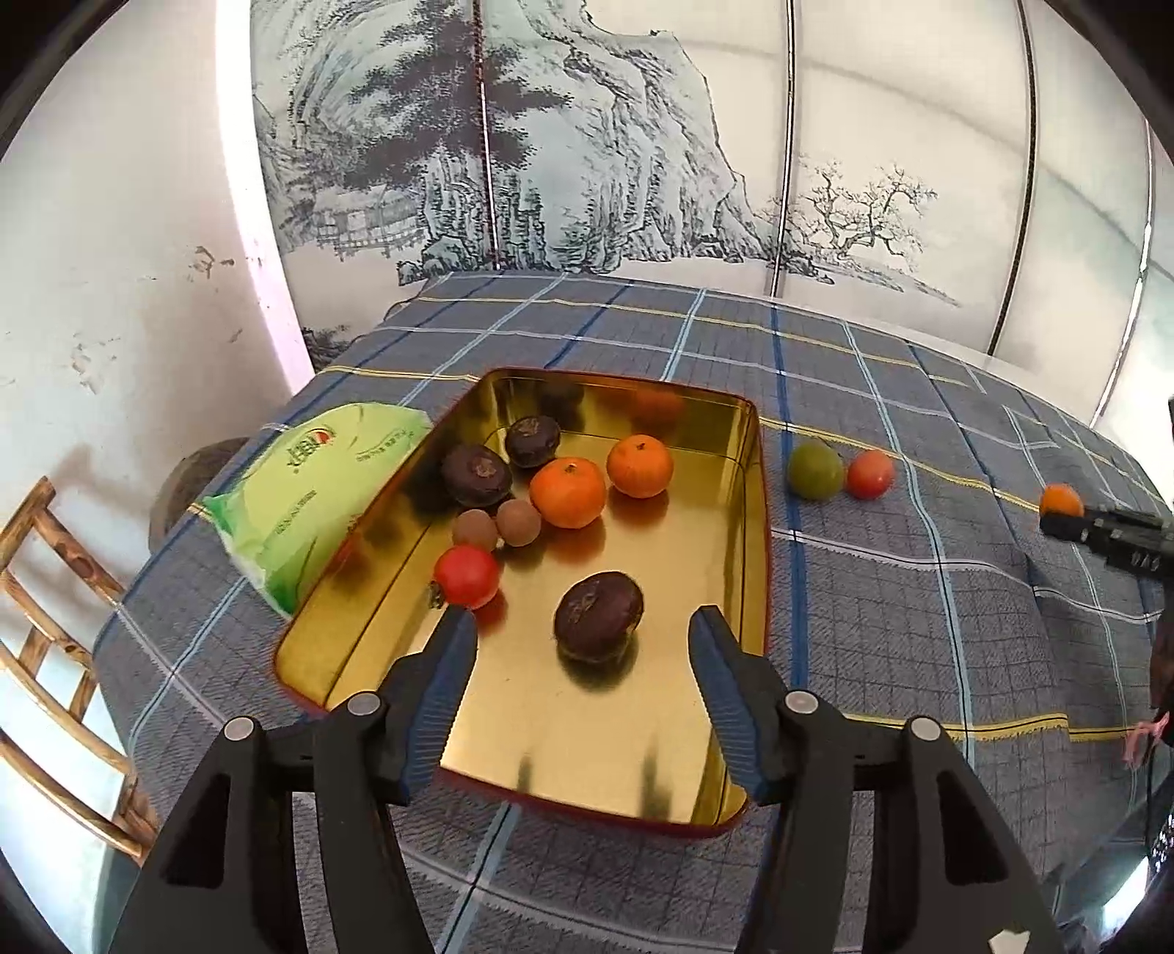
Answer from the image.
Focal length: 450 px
When the wrist drifts left in the image from above the green fruit near 813,468, is it going toward or away from the green packet near 295,505?
toward
Suppose the picture is rotated 270 degrees counterclockwise. Is the cloth near 931,597 then in the top or bottom half?
bottom
After applying np.flipud to the image, which would appear higher, the green fruit near 813,468 or the dark round fruit near 596,617?
the dark round fruit
If you extend the line from the dark round fruit near 596,617 through the green packet near 295,505 beyond the green packet near 295,505, does it keep heading left or right horizontally?
left
To get the green fruit near 813,468 sliding away from the dark round fruit near 596,617, which side of it do I hit, right or left, camera view?
left
If the image were cropped to keep only x >= width / 2, would the part of the cloth near 931,597 be cut out?
no
